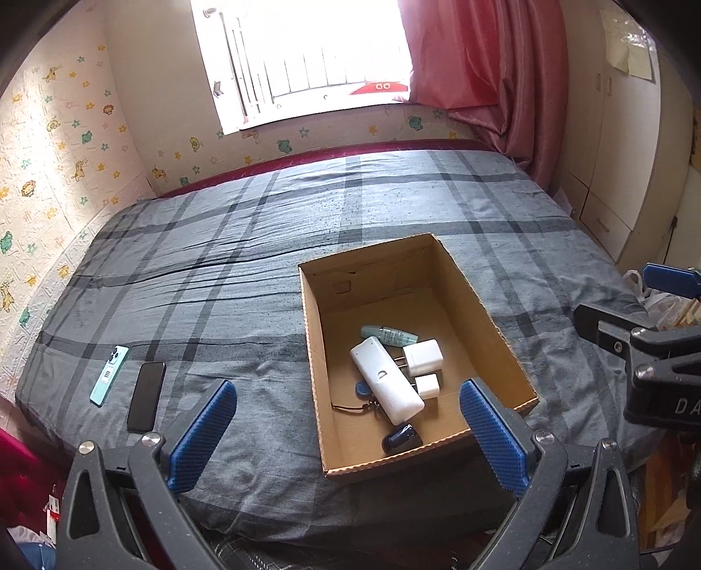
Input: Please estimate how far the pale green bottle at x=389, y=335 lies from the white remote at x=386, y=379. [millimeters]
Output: 76mm
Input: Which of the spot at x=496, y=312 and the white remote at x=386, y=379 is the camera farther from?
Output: the spot at x=496, y=312
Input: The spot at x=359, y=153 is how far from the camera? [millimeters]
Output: 1145mm
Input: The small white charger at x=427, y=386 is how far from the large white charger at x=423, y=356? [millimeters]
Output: 45mm
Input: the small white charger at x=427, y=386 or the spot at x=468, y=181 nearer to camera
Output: the small white charger at x=427, y=386
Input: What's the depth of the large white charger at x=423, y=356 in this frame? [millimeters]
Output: 359mm
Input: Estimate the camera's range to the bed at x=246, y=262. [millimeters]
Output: 633mm
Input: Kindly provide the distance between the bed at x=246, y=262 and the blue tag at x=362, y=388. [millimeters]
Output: 439mm
